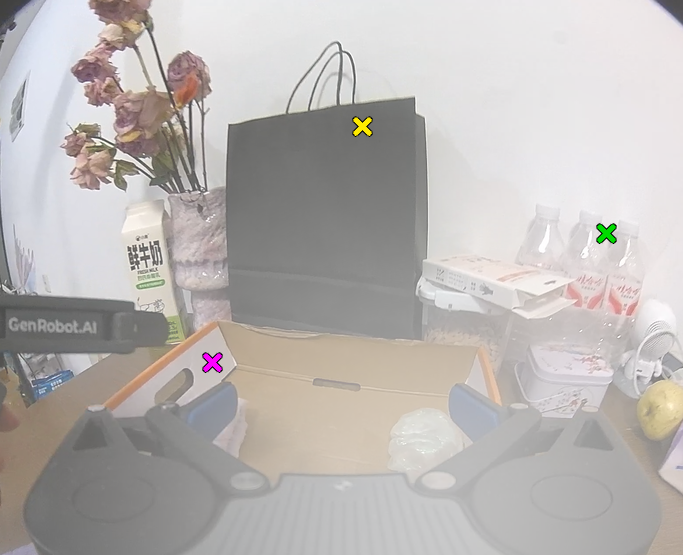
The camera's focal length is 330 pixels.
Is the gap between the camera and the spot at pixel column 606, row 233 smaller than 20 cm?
no
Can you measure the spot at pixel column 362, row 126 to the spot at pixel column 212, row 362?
32.1 cm
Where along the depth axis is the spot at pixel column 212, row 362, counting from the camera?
37.0 cm
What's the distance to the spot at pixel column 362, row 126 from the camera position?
31.1 cm
